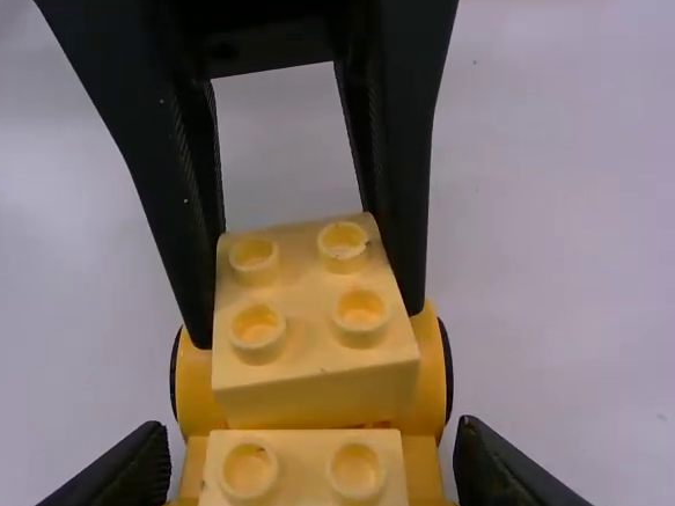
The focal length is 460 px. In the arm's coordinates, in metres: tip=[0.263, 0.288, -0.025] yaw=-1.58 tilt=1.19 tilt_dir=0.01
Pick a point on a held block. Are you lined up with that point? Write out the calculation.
Held block: at (309, 331)
Going straight down, the gripper lands at: (309, 445)
Gap right in the image ≈ 0.002 m
Gap up in the image ≈ 0.005 m
Image right, in the arm's axes = (cos(yaw), sin(yaw)) = (cos(-1.58), sin(-1.58)) = (-0.009, -1.000)
Image up, in the arm's axes = (-sin(yaw), cos(yaw)) = (1.000, -0.009)
Move = gap right · image right + gap up · image up = 0.002 · (-0.009, -1.000) + 0.005 · (1.000, -0.009) = (0.005, -0.002) m
Goal = tip + move = (0.263, 0.288) + (0.005, -0.002) = (0.268, 0.286) m
Distance to move = √(0.005² + (-0.002)²) = 0.005 m
Lined up (within 0.02 m)? 0.005 < 0.02, so yes
